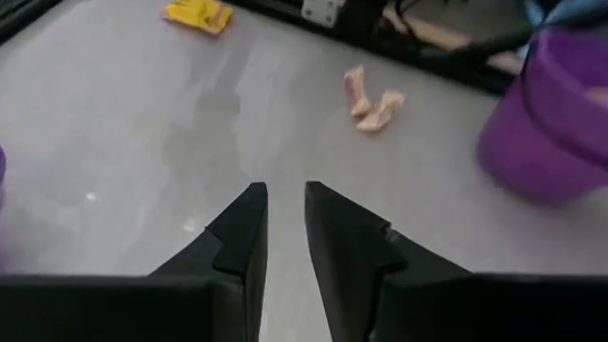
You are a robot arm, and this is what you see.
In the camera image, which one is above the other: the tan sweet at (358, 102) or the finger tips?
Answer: The tan sweet at (358, 102) appears above the finger tips in the camera image.
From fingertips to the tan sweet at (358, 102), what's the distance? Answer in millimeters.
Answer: The straight-line distance between the gripper tips and the tan sweet at (358, 102) is 339 mm.
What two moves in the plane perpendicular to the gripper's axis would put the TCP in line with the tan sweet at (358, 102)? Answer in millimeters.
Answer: The alignment correction needed for the tan sweet at (358, 102) in the gripper's frame is 111 mm right and 48 mm down.
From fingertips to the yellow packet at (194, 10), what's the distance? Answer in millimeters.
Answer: The straight-line distance between the gripper tips and the yellow packet at (194, 10) is 415 mm.
